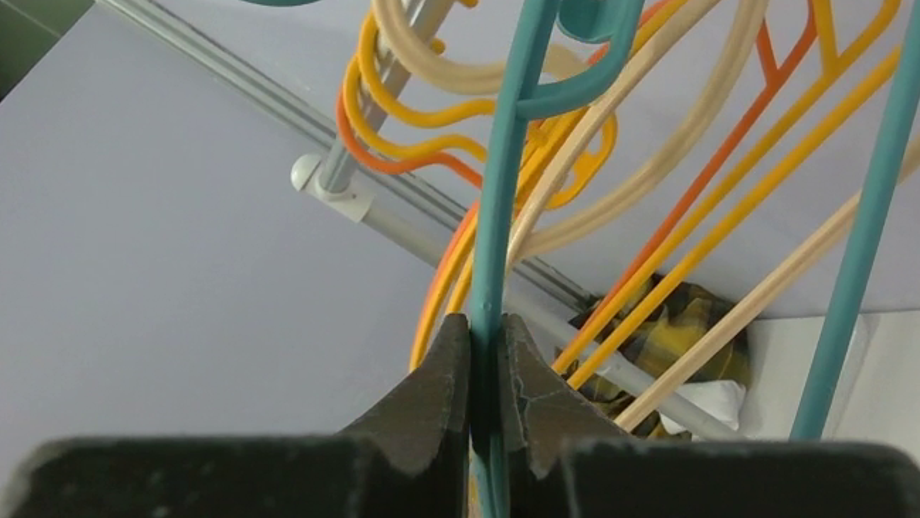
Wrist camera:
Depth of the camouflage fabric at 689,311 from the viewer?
0.757 metres
